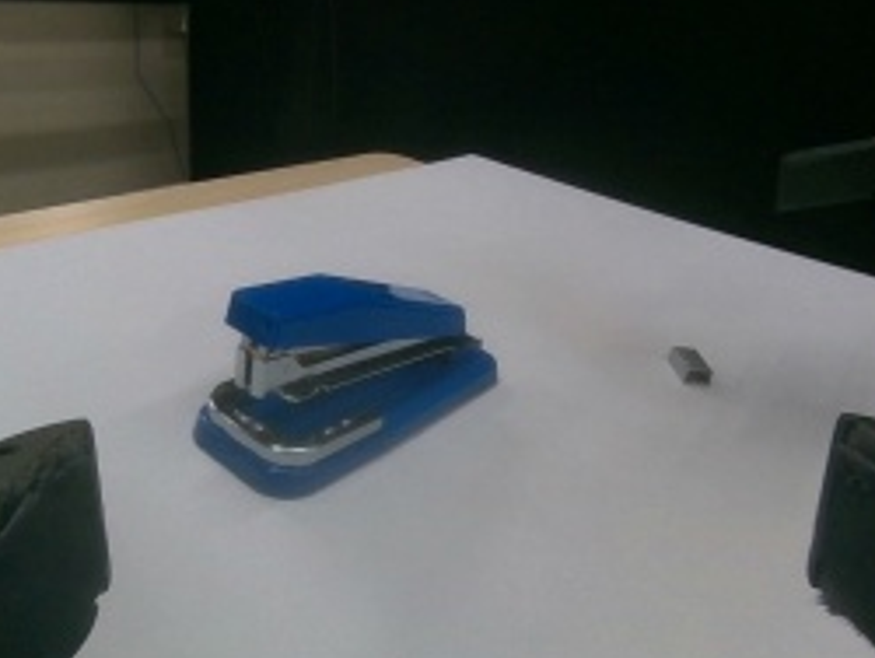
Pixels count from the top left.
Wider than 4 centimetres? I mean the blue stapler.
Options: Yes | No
Yes
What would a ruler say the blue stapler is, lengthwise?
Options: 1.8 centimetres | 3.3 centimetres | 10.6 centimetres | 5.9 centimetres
10.6 centimetres
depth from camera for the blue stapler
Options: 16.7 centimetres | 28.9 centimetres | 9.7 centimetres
28.9 centimetres
